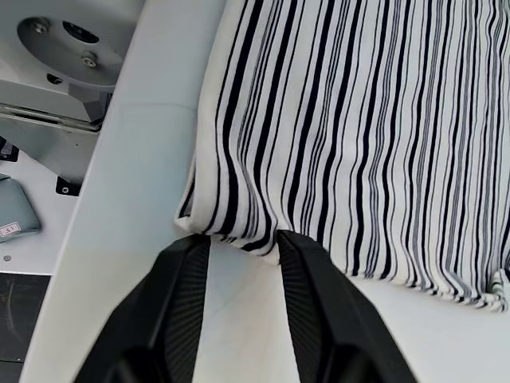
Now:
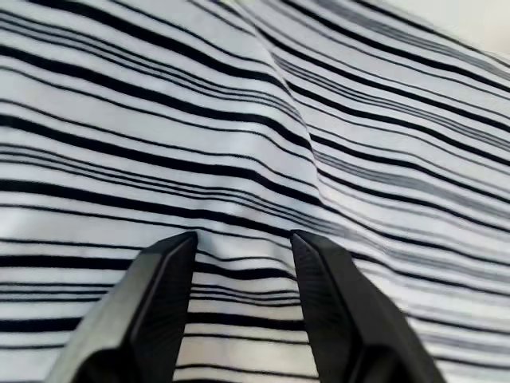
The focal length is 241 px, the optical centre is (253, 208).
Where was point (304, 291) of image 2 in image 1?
on the gripper
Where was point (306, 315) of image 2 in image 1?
on the gripper
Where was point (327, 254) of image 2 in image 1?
on the gripper
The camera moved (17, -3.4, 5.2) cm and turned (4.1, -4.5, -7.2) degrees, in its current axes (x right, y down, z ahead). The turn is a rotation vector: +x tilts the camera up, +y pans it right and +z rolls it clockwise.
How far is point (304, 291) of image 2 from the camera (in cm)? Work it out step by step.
In image 1: it moves with the camera, so can't triangulate
Estimated depth ≈ 8.4 cm
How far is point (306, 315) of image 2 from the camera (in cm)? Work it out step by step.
In image 1: it moves with the camera, so can't triangulate
Estimated depth ≈ 8.2 cm
